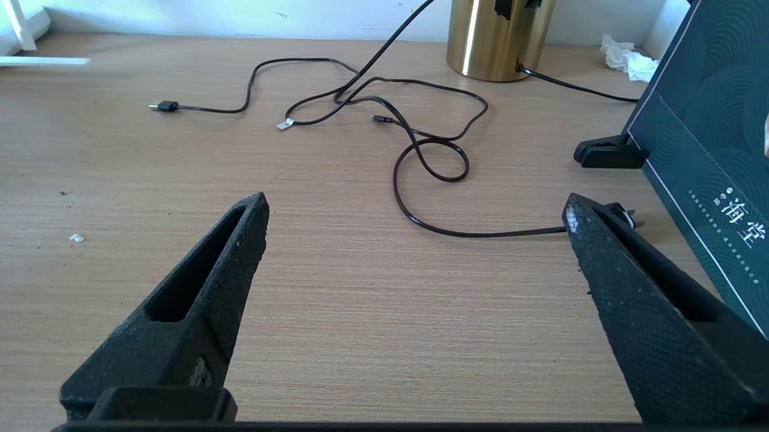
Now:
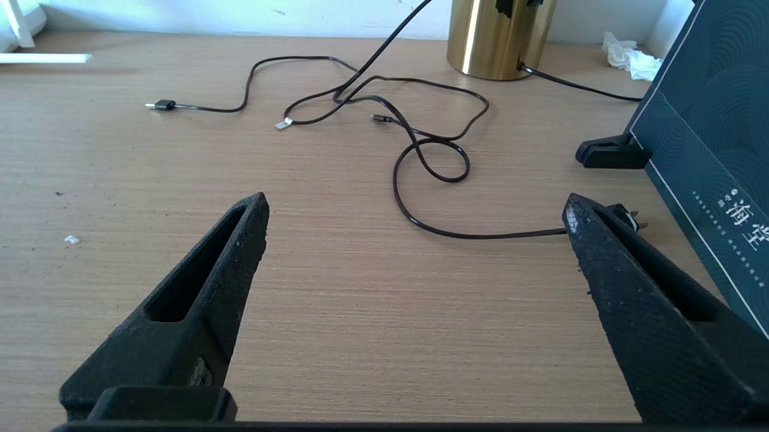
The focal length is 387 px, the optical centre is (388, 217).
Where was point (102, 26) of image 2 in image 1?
[105, 29]
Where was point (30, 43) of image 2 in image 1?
[32, 46]
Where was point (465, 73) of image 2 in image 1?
[464, 74]
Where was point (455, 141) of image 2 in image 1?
[454, 142]
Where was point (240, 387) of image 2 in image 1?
[242, 382]
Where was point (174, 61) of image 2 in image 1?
[177, 63]
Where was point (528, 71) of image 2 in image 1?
[527, 72]
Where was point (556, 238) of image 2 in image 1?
[554, 236]
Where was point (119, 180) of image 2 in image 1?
[122, 180]
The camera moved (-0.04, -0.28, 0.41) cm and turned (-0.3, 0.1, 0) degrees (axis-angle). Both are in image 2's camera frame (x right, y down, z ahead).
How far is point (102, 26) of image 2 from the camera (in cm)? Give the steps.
In image 1: (105, 29)
Lens distortion: small
Without the rotation = (105, 29) rotated by (0.3, -0.1, 0) degrees = (103, 26)
Parallax in x = 103 − 102 = 1 px, too small to triangulate
Depth ≈ 54.7 cm
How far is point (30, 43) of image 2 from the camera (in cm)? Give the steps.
In image 1: (32, 46)
Lens distortion: small
Without the rotation = (32, 46) rotated by (0.3, -0.1, 0) degrees = (30, 43)
Parallax in x = 30 − 30 = 0 px, too small to triangulate
Depth ≈ 48.7 cm
